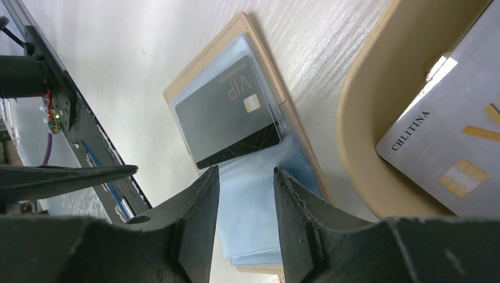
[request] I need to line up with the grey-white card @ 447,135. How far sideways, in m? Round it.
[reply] right: 0.07
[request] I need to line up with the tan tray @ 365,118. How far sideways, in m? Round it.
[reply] right: 0.05
